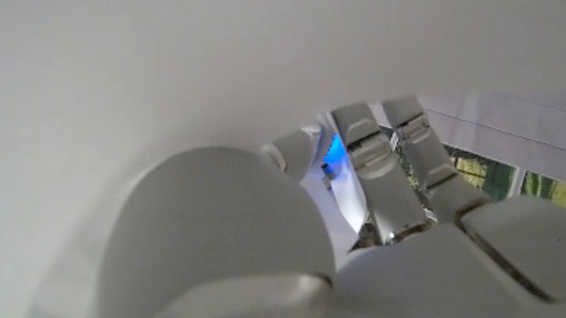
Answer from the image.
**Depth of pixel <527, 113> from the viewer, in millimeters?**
The depth is 499 millimeters.

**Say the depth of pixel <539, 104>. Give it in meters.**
Its depth is about 0.50 meters.

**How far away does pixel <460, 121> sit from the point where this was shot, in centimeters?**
I'd say 53 centimeters.

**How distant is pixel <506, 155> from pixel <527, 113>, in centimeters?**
Close to 8 centimeters.

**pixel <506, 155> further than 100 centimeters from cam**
No

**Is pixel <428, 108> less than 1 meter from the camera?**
Yes

